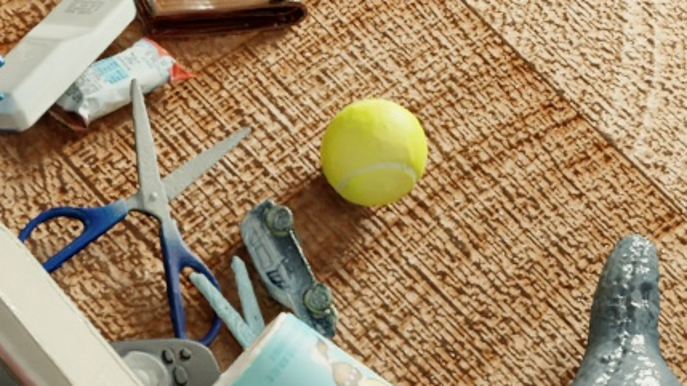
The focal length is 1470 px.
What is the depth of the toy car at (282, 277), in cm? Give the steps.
Edges: (262, 201), (329, 337)
True size across the view ~ 8.8 cm
Size in the image = sqrt((329 - 262)**2 + (337 - 201)**2) = 152 px
Depth = focal length * true size / size in the image = 1470 * 8.8 / 152 = 85.1 cm
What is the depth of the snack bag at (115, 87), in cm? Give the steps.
Edges: (56, 110), (171, 54)
True size across the view ~ 7.8 cm
Size in the image = sqrt((171 - 56)**2 + (110 - 54)**2) = 128 px
Depth = focal length * true size / size in the image = 1470 * 7.8 / 128 = 89.6 cm
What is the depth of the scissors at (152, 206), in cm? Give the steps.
Edges: (22, 228), (220, 328)
True size across the view ~ 12.8 cm
Size in the image = sqrt((220 - 22)**2 + (328 - 228)**2) = 222 px
Depth = focal length * true size / size in the image = 1470 * 12.8 / 222 = 84.8 cm
